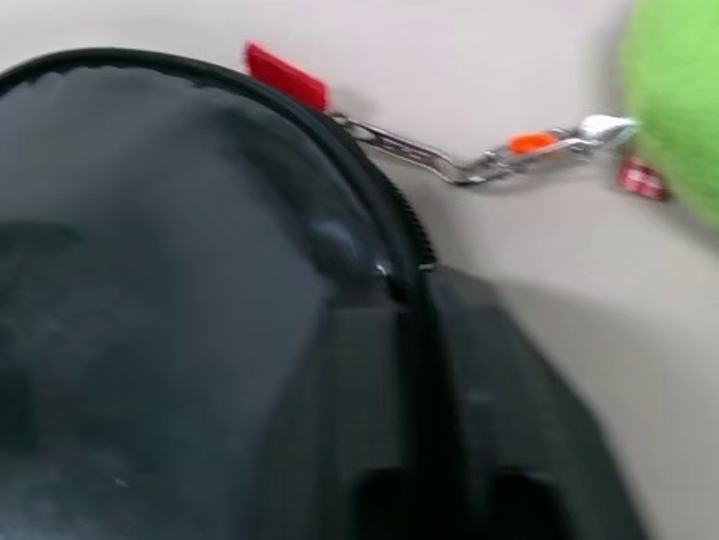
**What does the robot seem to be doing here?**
It seems to be reaching for or handling the edge of a black zippered case.

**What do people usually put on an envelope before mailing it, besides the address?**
A postage stamp

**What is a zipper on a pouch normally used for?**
Opening and closing it

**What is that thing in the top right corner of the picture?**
It is a fuzzy, bright green rounded object, only partly in view.

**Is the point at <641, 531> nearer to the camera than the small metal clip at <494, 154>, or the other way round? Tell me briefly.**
The nearer one is the point at <641, 531>.

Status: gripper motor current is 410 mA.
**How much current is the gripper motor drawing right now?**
The gripper motor is drawing 410 mA.

